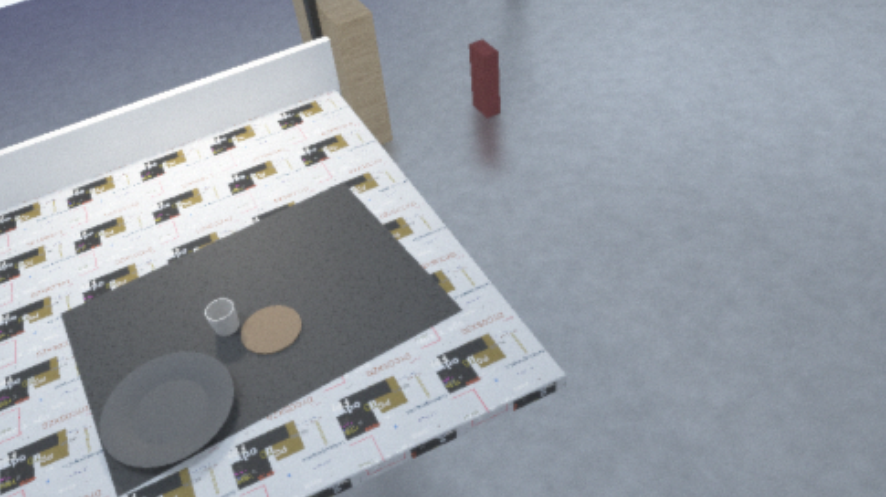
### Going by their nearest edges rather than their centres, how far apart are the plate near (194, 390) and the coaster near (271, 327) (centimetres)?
5cm

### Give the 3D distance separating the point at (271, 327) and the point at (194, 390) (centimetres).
15cm

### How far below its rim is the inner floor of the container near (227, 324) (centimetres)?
4cm

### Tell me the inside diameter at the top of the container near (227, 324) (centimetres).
4cm

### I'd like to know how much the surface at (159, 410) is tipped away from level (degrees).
0 degrees

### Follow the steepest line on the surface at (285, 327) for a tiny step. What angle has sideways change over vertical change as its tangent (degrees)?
90 degrees

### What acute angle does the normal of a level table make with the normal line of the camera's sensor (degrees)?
47 degrees

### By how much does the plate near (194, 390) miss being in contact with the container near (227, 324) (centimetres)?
5cm

